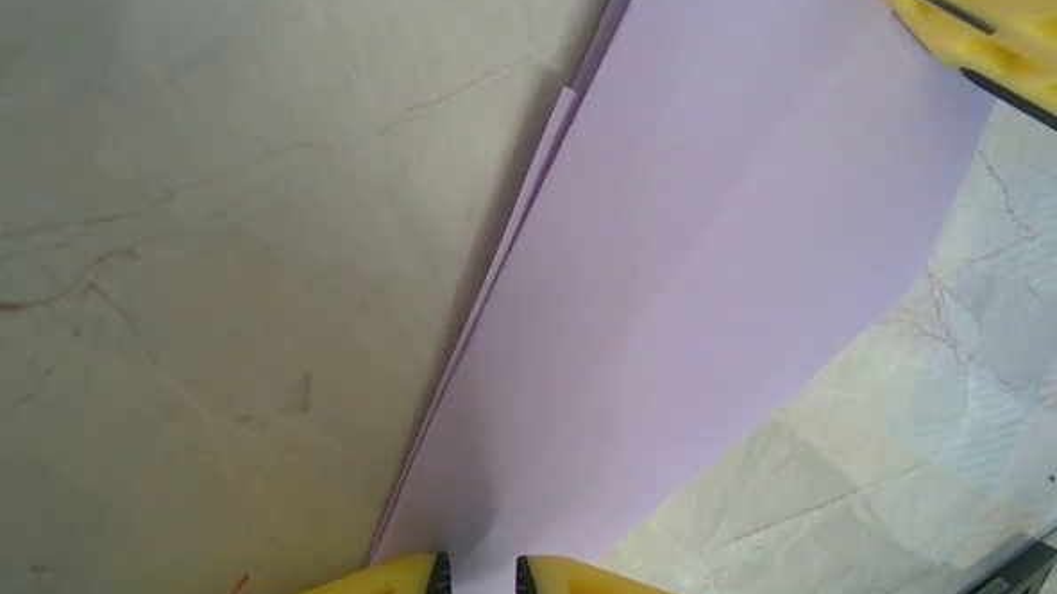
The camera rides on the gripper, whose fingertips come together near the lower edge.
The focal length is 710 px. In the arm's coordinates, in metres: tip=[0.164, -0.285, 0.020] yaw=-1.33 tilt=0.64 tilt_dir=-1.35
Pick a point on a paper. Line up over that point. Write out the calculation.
Paper: pixel (753, 179)
Going straight down, the gripper lands at: (458, 568)
Gap right in the picture ≈ 0.051 m
Gap up in the picture ≈ 0.046 m
Picture right, in the arm's axes = (cos(yaw), sin(yaw)) = (cos(-1.33), sin(-1.33)) = (0.238, -0.971)
Picture up, in the arm's axes = (-sin(yaw), cos(yaw)) = (0.971, 0.238)
Move = gap right × picture right + gap up × picture up = 0.051 × (0.238, -0.971) + 0.046 × (0.971, 0.238) = (0.057, -0.039) m
Goal = tip + move = (0.164, -0.285) + (0.057, -0.039) = (0.221, -0.324) m
Distance to move = √(0.057² + (-0.039)²) = 0.069 m
Lined up to begin with (within 0.02 m)? 0.069 ≥ 0.02, so no
